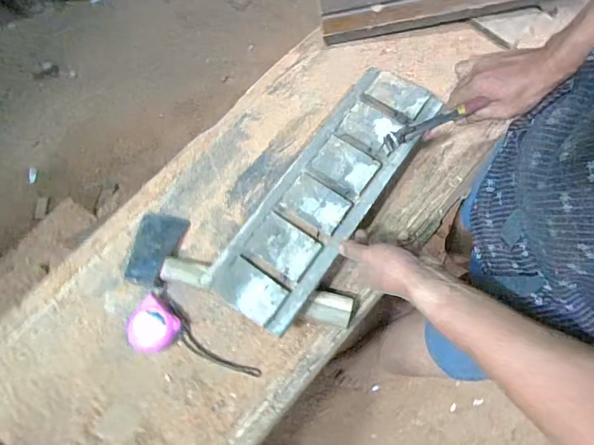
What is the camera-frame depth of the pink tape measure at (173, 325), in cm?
59.5
